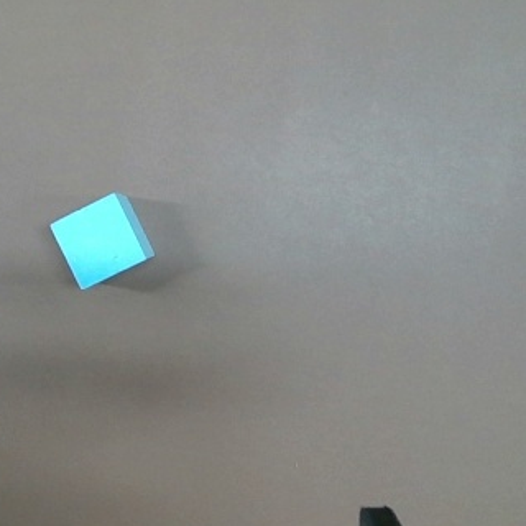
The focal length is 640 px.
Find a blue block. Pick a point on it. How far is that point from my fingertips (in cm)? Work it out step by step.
Where the fingertips would meet: at (173, 516), depth ≈ 16.4 cm
Blue block: at (101, 237), depth ≈ 50.7 cm
Ahead = object depth - fingertip depth = 50.7 - 16.4 = 34.3 cm
Right of the fingertips ≈ -8.0 cm
Down from the fingertips ≈ -9.8 cm
Distance = √(ahead² + right² + down²) = √(34.3² + (-8.0)² + (-9.8)²) = 36.6 cm
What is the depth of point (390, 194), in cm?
55.4
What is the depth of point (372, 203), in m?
0.56
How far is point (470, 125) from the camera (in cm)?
54.5
